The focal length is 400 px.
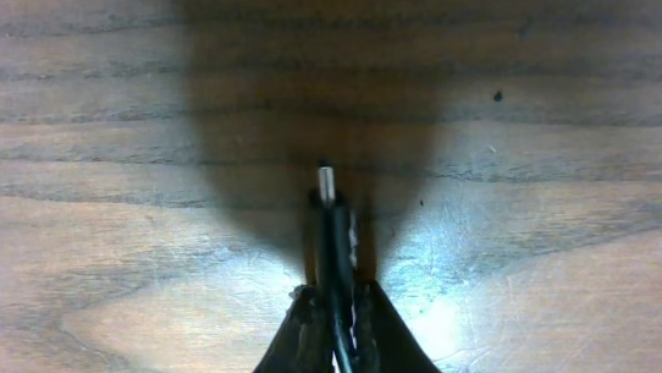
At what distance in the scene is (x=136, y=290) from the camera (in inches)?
3.99

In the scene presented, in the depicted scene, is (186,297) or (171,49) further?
(186,297)

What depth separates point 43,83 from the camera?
0.072m

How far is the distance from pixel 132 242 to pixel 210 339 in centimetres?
3.7

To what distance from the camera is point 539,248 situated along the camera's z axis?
0.088m

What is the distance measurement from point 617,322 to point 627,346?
1.1 cm

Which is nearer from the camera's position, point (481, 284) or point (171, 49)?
point (171, 49)

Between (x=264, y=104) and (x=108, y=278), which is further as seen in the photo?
(x=108, y=278)

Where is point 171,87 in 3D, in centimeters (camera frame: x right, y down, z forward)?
(-2.9, -1.8, 7.1)

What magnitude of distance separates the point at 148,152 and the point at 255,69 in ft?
0.095

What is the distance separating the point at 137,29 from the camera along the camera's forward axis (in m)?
0.066

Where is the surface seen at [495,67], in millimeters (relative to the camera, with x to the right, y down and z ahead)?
(28, -20, 67)

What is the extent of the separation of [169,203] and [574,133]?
0.270ft

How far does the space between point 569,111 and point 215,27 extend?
2.51 inches

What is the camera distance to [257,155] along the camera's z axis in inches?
3.08

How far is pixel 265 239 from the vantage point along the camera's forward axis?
0.090 m

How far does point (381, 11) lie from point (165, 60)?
38 millimetres

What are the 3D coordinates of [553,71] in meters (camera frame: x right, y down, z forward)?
(0.038, -0.020, 0.067)

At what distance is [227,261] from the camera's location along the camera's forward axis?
0.094m

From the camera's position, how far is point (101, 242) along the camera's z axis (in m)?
0.093

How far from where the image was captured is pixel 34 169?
3.25 inches
